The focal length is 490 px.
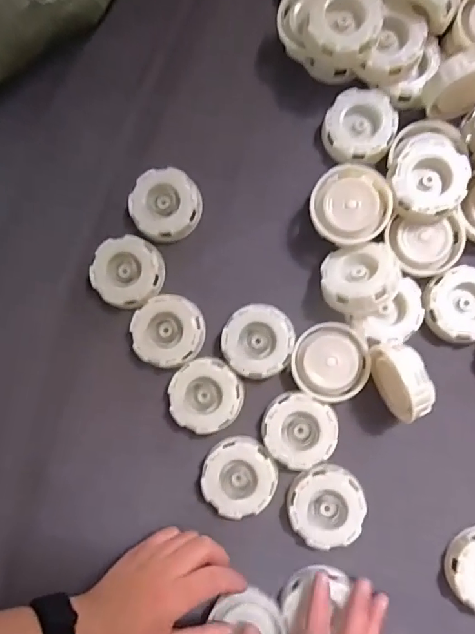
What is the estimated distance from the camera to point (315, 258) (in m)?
0.444

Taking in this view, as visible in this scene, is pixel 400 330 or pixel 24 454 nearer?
pixel 400 330

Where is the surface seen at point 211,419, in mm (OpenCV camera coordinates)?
(-23, 89, 425)

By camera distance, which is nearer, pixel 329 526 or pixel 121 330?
pixel 329 526

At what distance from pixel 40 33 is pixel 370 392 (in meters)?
0.443

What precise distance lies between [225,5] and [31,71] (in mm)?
200

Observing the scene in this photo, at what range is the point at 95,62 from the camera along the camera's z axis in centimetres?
47.8

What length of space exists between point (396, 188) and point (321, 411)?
0.194 m

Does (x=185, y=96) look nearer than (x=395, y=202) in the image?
No

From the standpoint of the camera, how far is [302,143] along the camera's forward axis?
45.5 centimetres

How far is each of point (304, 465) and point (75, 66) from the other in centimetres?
43.0

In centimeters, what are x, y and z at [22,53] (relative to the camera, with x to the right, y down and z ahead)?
(-20.1, -24.6, 45.9)

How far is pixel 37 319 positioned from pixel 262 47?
1.100ft

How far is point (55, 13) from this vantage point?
0.446 metres

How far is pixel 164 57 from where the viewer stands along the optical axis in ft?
1.560

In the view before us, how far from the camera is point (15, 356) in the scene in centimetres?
46.0

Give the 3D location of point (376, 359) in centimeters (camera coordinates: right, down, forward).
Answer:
(11.4, 3.5, 40.3)

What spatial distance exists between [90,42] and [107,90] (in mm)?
63

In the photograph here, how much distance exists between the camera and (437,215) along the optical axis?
0.400 metres

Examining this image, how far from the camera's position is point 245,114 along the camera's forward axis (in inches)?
18.26

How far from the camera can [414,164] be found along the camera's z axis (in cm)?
40.5
